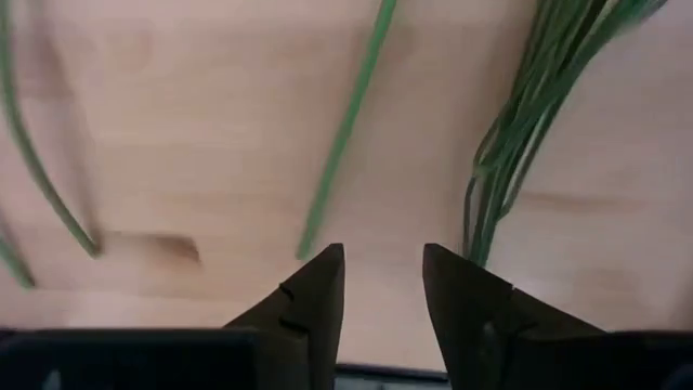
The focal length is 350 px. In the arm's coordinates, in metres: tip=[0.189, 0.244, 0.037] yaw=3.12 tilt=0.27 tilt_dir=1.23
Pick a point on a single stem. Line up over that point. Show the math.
Single stem: at (347, 130)
Going straight down, the gripper lands at: (383, 183)
Offset right in the image ~ -0.015 m
Offset up in the image ~ 0.022 m
Image right, in the arm's axes = (cos(yaw), sin(yaw)) = (cos(3.12), sin(3.12)) = (-1.000, 0.022)
Image up, in the arm's axes = (-sin(yaw), cos(yaw)) = (-0.022, -1.000)
Move = offset right * image right + offset up * image up = -0.015 * (-1.000, 0.022) + 0.022 * (-0.022, -1.000) = (0.015, -0.022) m
Target = tip + move = (0.189, 0.244) + (0.015, -0.022) = (0.204, 0.222) m
Distance to move = sqrt(0.015**2 + (-0.022)**2) = 0.027 m
Lined up before moving (within 0.02 m)? 0.027 >= 0.02, so no
